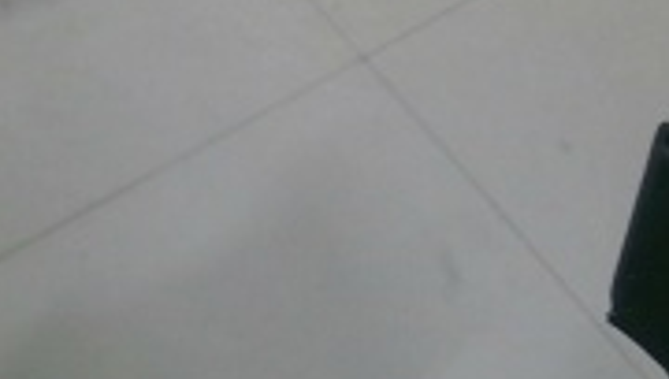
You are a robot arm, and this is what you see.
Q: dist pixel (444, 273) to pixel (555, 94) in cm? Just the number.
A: 5.7
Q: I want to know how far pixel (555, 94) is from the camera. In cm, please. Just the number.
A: 19.7
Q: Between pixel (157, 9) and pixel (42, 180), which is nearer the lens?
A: pixel (42, 180)
